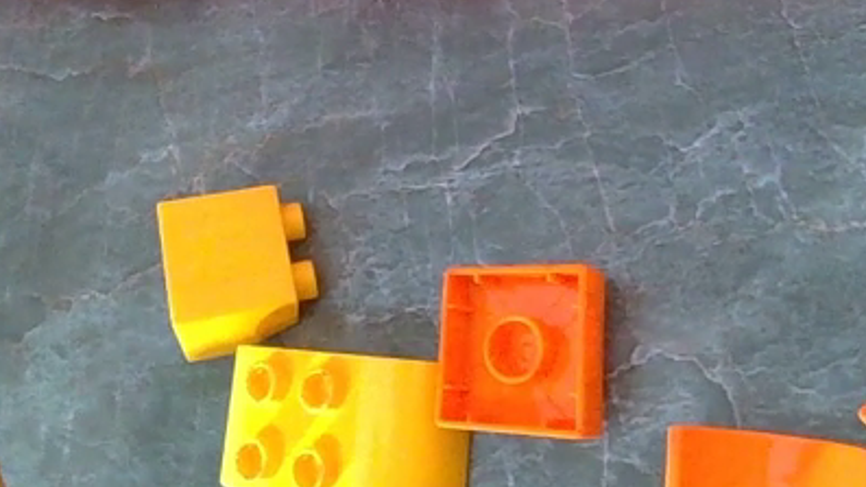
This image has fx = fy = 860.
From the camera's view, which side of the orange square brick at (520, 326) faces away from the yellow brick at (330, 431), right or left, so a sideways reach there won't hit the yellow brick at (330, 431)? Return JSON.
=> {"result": "right"}
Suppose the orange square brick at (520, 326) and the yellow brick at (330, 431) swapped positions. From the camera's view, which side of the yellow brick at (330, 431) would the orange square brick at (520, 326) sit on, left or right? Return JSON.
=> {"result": "left"}
